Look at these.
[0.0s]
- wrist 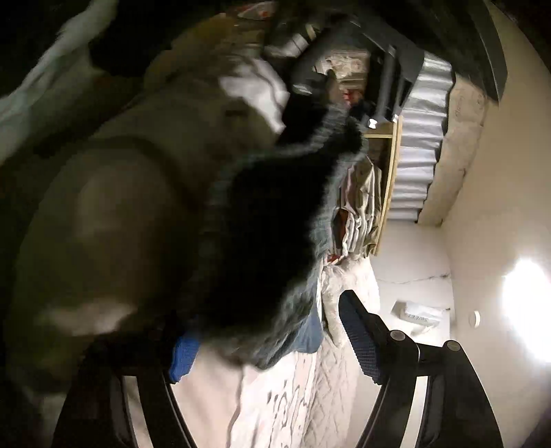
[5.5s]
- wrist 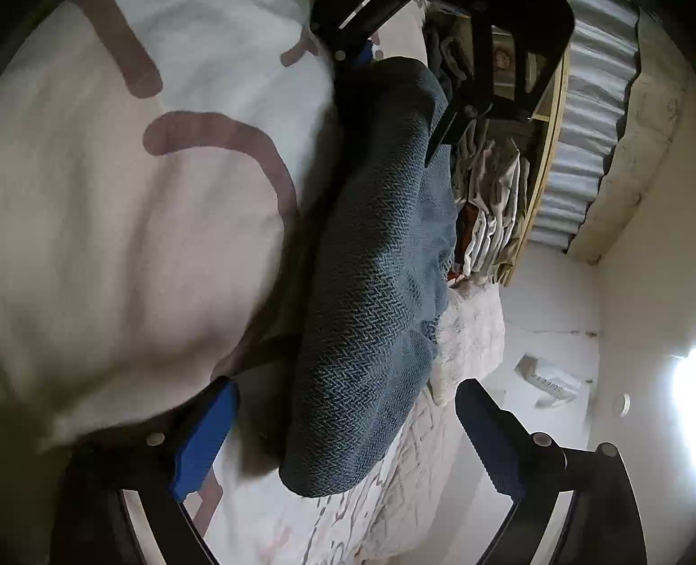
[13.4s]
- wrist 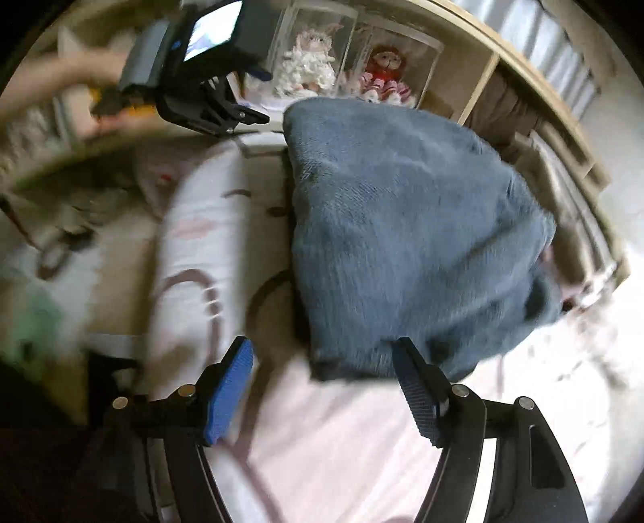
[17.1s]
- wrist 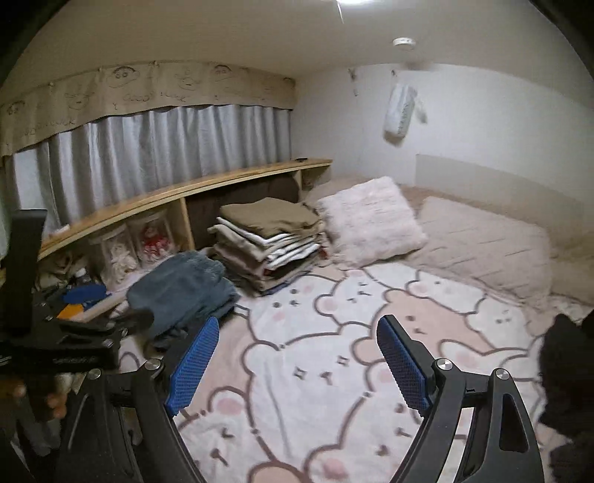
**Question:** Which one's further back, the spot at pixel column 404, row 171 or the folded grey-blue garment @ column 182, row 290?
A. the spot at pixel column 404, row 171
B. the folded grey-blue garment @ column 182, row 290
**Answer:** A.

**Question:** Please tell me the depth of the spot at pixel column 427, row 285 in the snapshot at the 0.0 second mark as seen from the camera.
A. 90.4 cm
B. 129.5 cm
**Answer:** B.

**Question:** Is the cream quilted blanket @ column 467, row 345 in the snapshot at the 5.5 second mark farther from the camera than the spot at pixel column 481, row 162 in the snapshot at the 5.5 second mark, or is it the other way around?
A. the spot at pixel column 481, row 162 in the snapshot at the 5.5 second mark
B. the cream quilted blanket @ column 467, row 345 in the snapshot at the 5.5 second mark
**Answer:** B.

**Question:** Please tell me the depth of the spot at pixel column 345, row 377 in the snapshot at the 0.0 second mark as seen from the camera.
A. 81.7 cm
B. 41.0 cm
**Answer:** A.

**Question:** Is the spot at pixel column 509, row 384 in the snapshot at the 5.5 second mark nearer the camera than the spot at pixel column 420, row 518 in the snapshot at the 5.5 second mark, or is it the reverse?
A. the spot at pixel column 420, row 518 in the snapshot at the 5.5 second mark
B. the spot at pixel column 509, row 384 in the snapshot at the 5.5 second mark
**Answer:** A.

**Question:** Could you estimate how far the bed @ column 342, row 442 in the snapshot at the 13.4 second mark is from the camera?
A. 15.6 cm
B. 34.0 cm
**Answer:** A.

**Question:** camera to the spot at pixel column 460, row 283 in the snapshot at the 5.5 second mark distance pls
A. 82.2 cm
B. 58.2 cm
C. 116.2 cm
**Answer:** A.

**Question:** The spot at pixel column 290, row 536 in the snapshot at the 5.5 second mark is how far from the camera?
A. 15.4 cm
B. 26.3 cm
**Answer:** A.

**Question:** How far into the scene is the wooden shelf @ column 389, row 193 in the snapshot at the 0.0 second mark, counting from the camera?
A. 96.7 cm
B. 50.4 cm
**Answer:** A.

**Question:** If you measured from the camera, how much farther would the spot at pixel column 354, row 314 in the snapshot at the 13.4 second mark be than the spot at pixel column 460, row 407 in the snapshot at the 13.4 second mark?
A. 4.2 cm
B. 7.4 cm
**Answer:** B.

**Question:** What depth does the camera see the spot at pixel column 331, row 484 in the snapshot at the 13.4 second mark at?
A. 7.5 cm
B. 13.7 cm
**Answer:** B.

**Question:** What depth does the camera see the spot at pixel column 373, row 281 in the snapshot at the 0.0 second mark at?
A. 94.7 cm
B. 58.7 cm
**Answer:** A.

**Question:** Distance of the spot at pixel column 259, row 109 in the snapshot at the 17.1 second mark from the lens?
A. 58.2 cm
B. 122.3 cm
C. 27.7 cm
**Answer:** B.

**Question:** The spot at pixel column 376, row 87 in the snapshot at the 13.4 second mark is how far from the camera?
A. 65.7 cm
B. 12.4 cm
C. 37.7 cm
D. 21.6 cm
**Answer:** C.

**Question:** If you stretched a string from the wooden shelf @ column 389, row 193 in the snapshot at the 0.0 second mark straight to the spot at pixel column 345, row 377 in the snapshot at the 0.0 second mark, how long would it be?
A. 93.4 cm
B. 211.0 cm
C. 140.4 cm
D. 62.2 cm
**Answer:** A.

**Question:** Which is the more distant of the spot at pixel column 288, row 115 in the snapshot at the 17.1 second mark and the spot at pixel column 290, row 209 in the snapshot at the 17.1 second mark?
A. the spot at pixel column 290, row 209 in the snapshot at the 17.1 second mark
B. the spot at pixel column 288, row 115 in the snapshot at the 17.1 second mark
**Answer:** B.

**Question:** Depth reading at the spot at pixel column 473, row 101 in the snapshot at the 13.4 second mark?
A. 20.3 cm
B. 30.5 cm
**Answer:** B.

